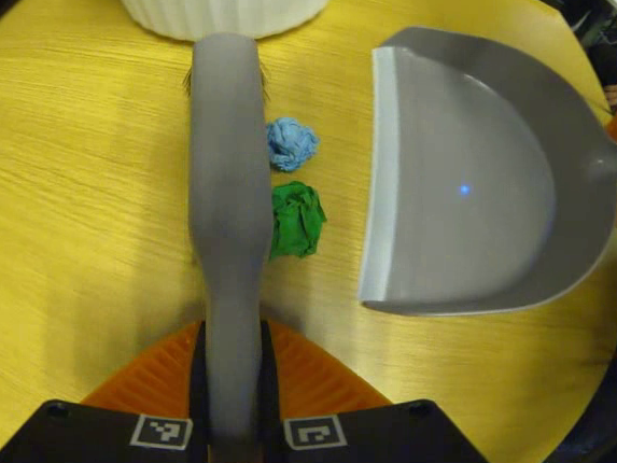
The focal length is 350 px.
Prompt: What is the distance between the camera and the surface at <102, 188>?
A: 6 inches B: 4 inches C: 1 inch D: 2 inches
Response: A

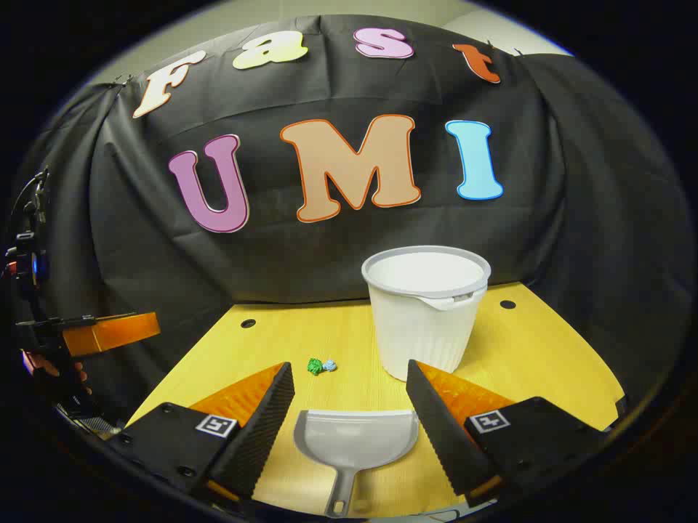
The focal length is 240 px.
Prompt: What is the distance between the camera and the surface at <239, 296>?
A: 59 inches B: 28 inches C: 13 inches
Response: B

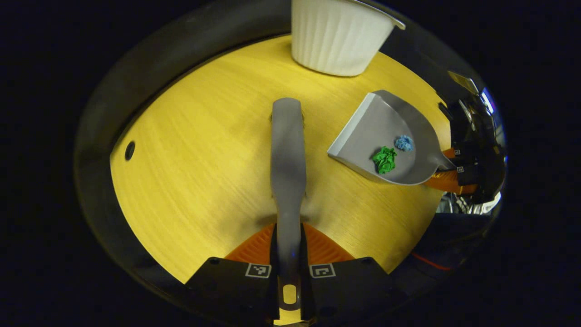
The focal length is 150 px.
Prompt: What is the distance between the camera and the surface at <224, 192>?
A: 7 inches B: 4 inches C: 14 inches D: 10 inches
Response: A

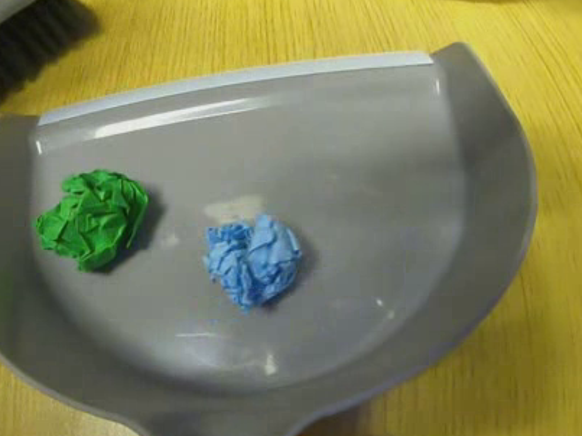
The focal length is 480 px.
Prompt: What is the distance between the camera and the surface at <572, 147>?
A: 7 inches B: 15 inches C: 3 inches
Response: A

